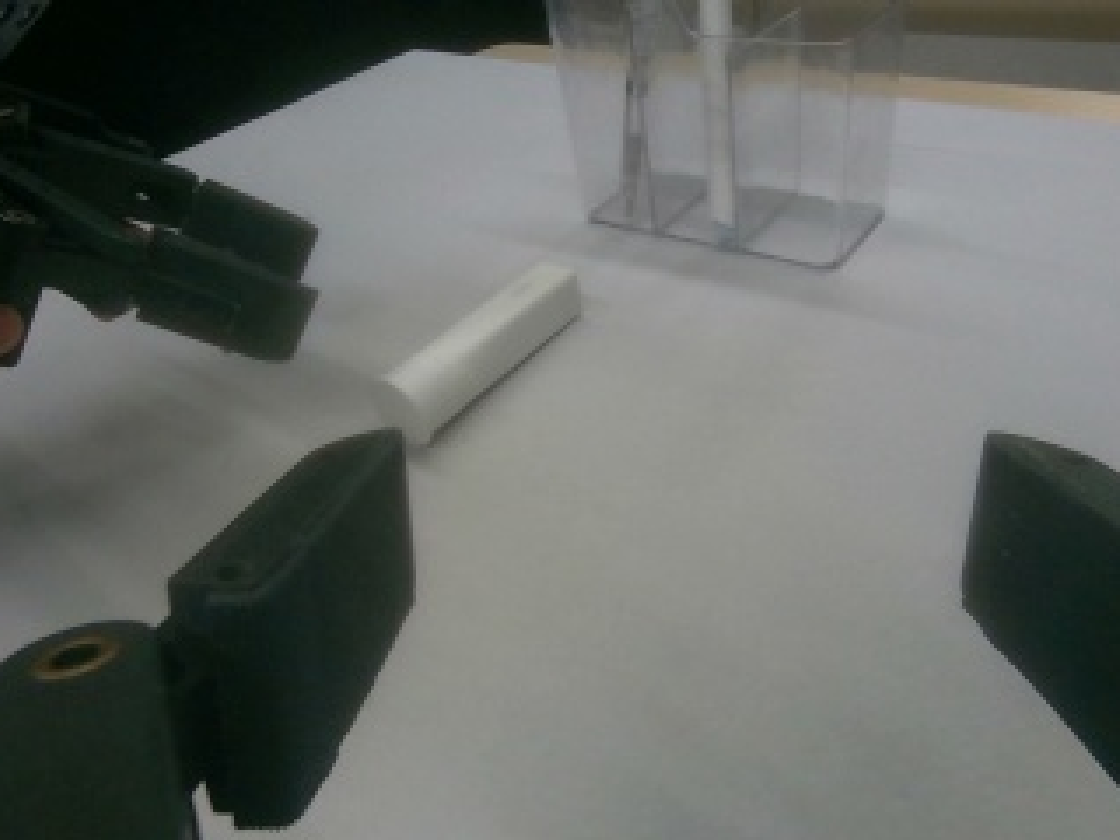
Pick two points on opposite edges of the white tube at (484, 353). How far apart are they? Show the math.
True size ~ 2.3 cm
Edge pixels: (460, 324), (503, 375)
Size in pixels = sqrt((503 - 460)**2 + (375 - 324)**2) = 67 px
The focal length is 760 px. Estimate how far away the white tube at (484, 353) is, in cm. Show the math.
Depth = focal length * true size / size in pixels = 760 * 2.3 / 67 = 26.1 cm
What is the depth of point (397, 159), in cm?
46.2
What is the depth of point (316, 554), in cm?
7.0
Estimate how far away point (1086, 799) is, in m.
0.148
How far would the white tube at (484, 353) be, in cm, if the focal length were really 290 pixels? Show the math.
Depth = focal length * true size / size in pixels = 290 * 2.3 / 67 = 10.0 cm
